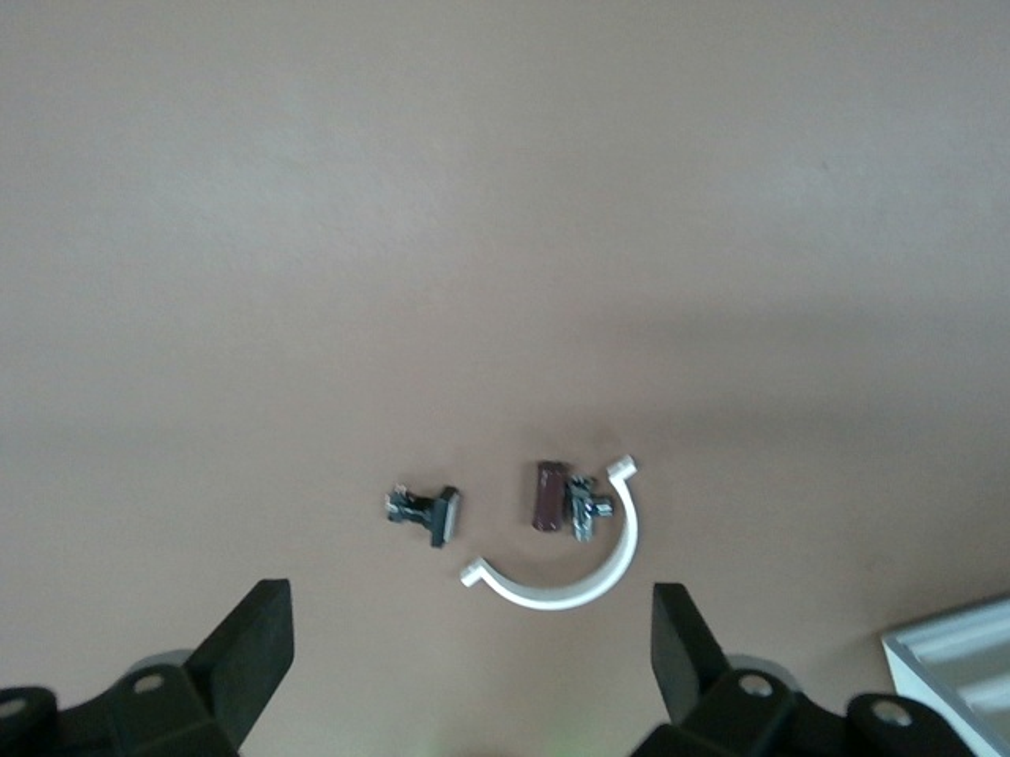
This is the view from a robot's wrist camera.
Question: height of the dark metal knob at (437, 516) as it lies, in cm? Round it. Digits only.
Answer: 3

